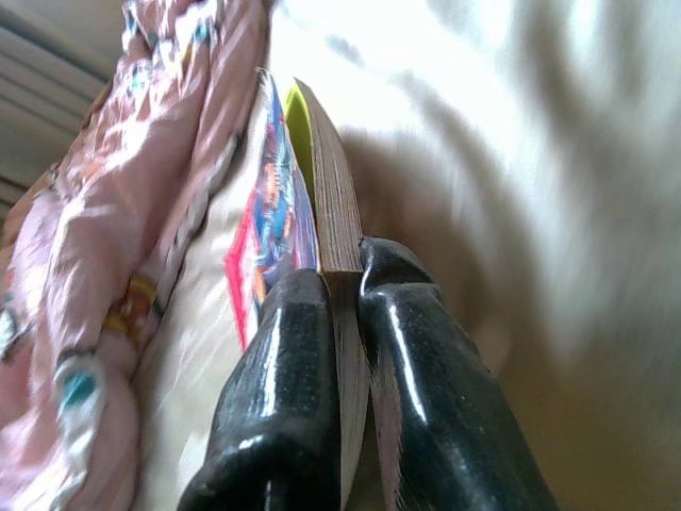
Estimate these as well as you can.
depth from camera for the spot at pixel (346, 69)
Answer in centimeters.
Approximately 31.9 centimeters.
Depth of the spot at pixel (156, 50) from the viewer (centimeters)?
It's roughly 83.4 centimeters from the lens.
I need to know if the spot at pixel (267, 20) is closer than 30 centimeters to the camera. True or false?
False
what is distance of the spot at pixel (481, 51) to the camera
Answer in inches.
Depth: 8.1 inches.
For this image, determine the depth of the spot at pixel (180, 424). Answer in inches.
11.3 inches or so.
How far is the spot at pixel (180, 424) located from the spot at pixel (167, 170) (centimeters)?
I'd say 25.4 centimeters.
